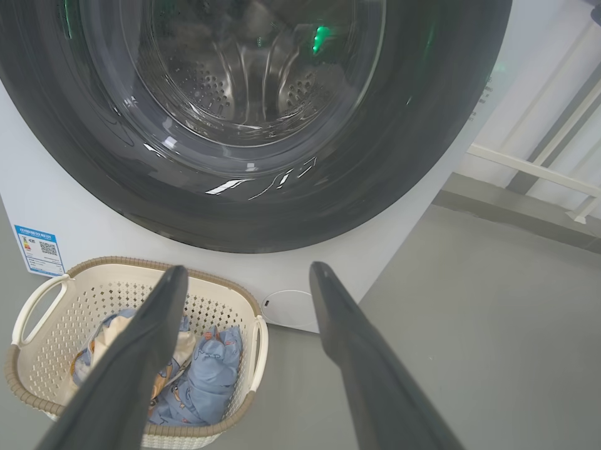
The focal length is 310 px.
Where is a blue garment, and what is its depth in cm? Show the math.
Location: (195, 399)
Endpoints: (187, 369), (229, 400)
Size in pixels = √((229 - 187)² + (400 - 369)²) = 52 px
Actual size ≈ 7.0 cm
Depth = focal length · actual size / size in pixels = 310 · 7.0 / 52 = 41.7 cm
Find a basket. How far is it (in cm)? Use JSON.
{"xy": [108, 283], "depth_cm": 49.0}
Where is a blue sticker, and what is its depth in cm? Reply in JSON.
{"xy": [39, 242], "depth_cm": 49.5}
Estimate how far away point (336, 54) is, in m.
0.332
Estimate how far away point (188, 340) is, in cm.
45.1
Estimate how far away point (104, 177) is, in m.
0.374
